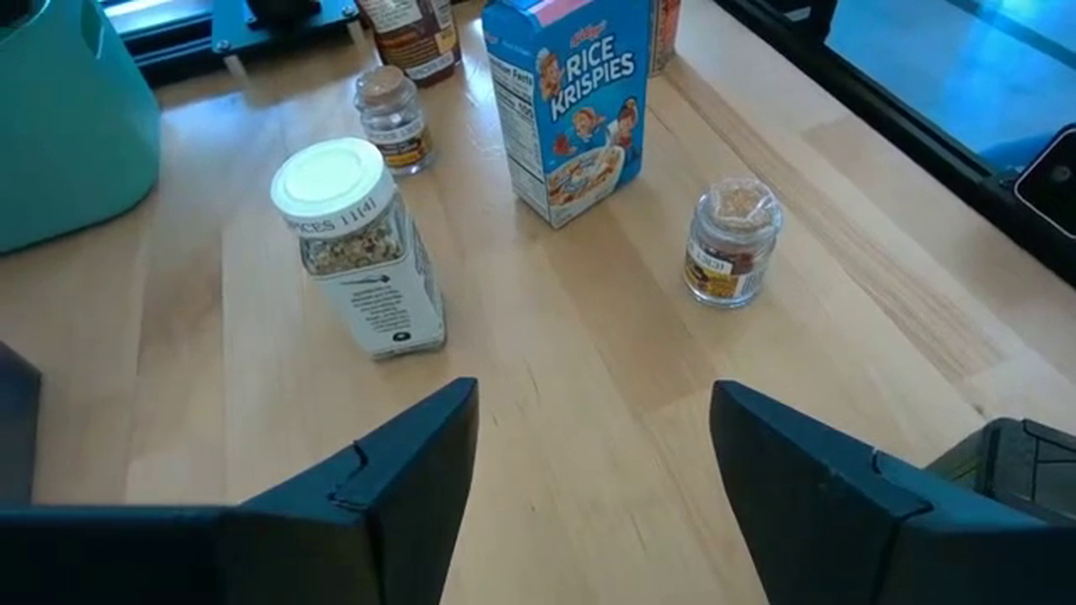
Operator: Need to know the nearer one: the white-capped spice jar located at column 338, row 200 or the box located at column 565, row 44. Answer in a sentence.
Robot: I'd say the white-capped spice jar.
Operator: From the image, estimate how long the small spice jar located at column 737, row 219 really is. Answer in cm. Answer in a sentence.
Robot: It's 6.5 cm long.
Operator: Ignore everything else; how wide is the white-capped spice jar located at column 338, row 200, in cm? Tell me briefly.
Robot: Roughly 4.6 cm.
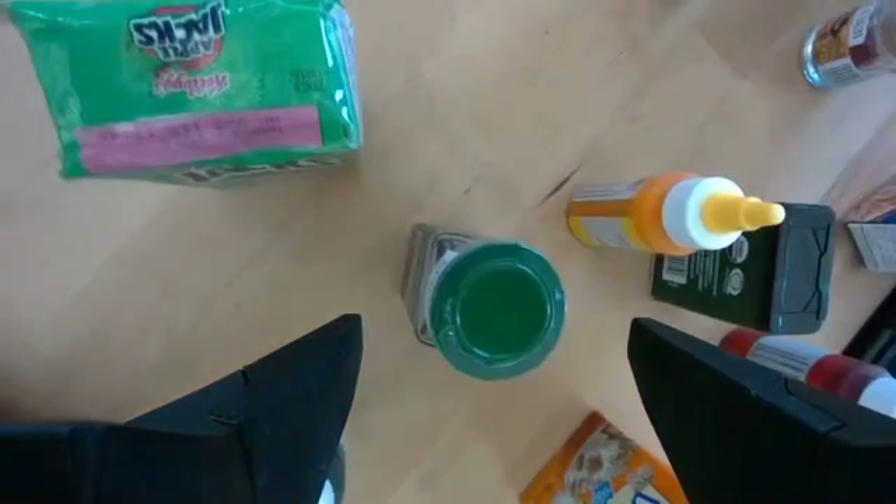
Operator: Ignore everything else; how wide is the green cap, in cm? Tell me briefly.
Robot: Roughly 4.3 cm.
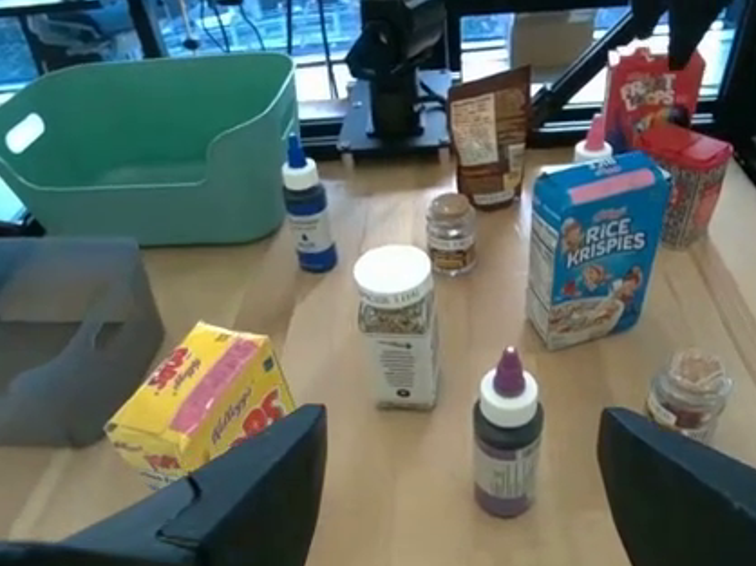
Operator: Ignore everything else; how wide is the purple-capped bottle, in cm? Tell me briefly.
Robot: Roughly 3.2 cm.
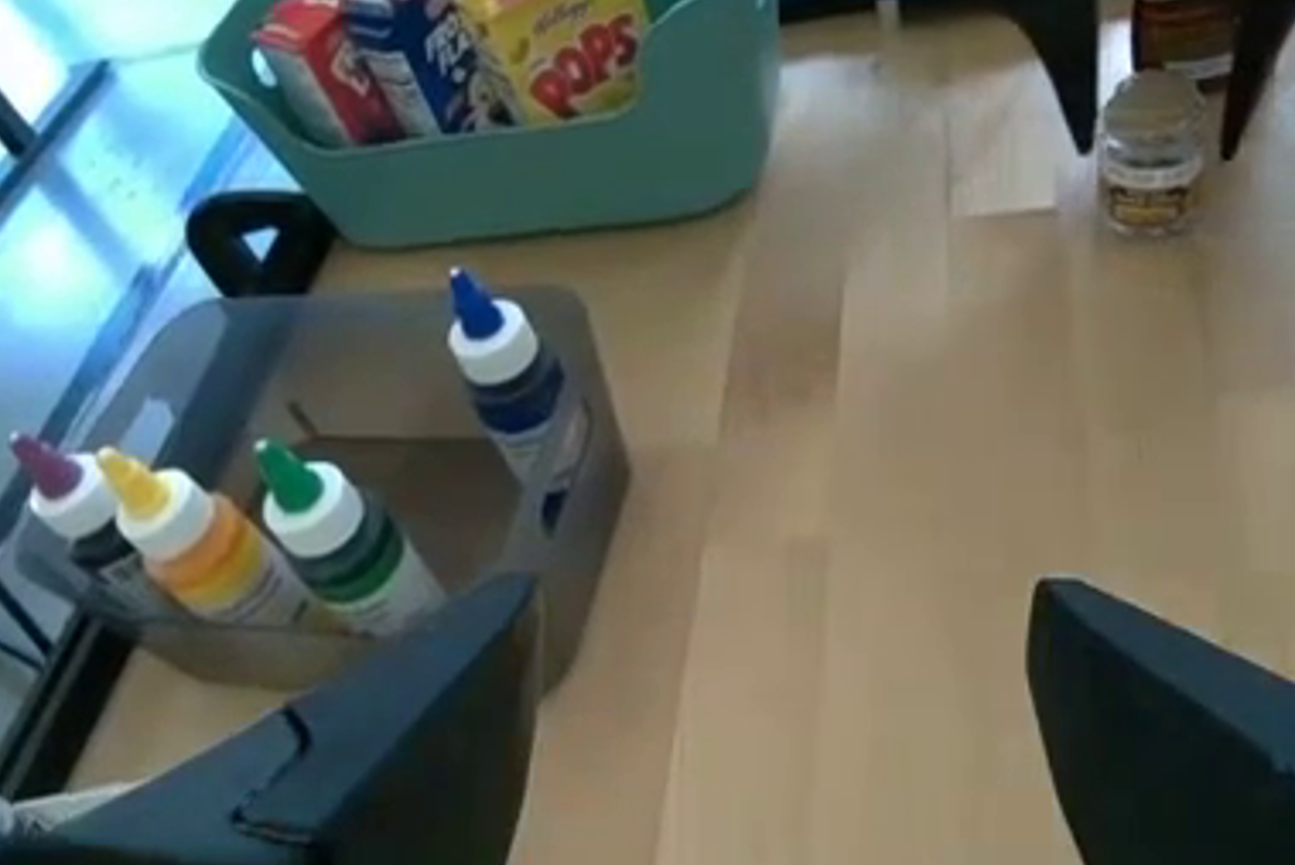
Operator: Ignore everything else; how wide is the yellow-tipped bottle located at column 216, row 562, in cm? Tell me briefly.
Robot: Roughly 3.5 cm.
